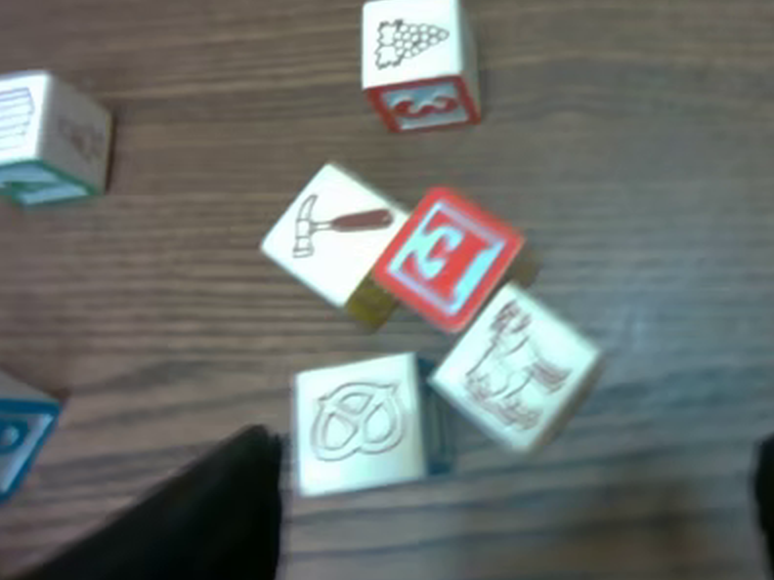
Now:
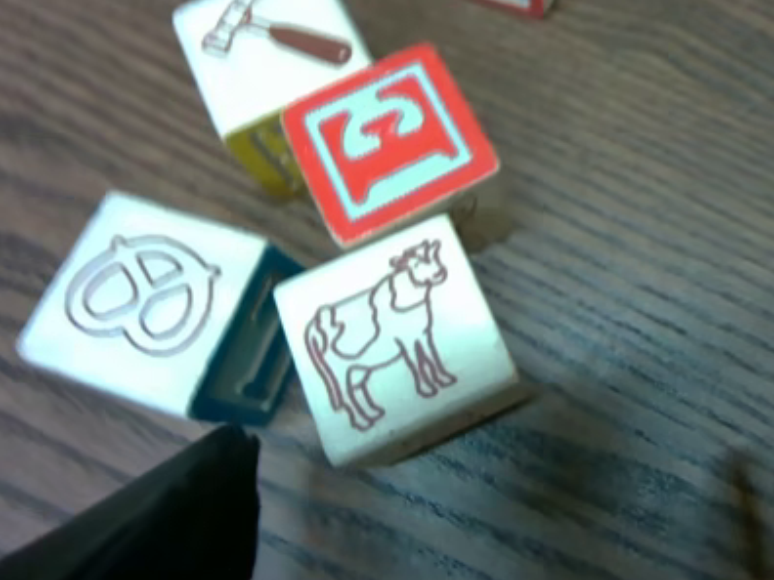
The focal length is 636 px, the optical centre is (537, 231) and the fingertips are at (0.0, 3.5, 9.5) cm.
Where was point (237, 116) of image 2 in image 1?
[345, 289]
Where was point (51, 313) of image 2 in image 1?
[308, 461]
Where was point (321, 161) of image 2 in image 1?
[413, 289]
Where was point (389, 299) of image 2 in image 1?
[504, 349]
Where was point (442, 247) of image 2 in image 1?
[518, 302]
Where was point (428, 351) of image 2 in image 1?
[543, 365]
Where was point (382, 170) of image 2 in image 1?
[455, 277]
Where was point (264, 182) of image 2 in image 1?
[364, 321]
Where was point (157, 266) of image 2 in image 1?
[353, 402]
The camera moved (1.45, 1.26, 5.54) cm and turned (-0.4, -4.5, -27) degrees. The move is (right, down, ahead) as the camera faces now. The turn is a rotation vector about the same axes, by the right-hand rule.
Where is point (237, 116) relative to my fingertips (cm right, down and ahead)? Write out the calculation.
Same point in image 1: (345, 289)
Lens distortion: small
Without the rotation = (345, 289) rotated by (0.4, 4.5, 27) degrees = (392, 203)
Shift in x = 392 − 237 = 155 px
Pixels from centre = 392 − 537 = -145 px
Depth = (focal length × move right − pixels from centre × move ahead) ÷ shift = (636 × 1.45 − (-145) × 5.54) ÷ 155 = (922.2 − (-803.3)) ÷ 155 = 1725.5 ÷ 155 = 11.1 cm
Right of the camera = (x − centre x) × depth ÷ focal length = (237 − 537) × 11.1 ÷ 636 = -5.2 cm
Down from the camera = (y − centre y) × depth ÷ focal length = (116 − 231) × 11.1 ÷ 636 = -2.0 cm
Offset = (right, down, depth) − fingertips = (-5.2, -2.0, 11.1) − (0.0, 3.5, 9.5) = (-5.2, -5.5, 1.6) cm
Between the fingers? no
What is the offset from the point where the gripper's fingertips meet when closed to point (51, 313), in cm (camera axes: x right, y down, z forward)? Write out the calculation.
Same point in image 1: (308, 461)
Lens distortion: small
Without the rotation = (308, 461) rotated by (0.4, 4.5, 27) degrees = (287, 336)
Shift in x = 287 − 51 = 236 px
Pixels from centre = 287 − 537 = -250 px
Depth = (focal length × move right − pixels from centre × move ahead) ÷ shift = (636 × 1.45 − (-250) × 5.54) ÷ 236 = (922.2 − (-1385)) ÷ 236 = 2307.2 ÷ 236 = 9.8 cm
Right of the camera = (x − centre x) × depth ÷ focal length = (51 − 537) × 9.8 ÷ 636 = -7.5 cm
Down from the camera = (y − centre y) × depth ÷ focal length = (313 − 231) × 9.8 ÷ 636 = 1.3 cm
Offset = (right, down, depth) − fingertips = (-7.5, 1.3, 9.8) − (0.0, 3.5, 9.5) = (-7.5, -2.2, 0.3) cm
Between the fingers? no
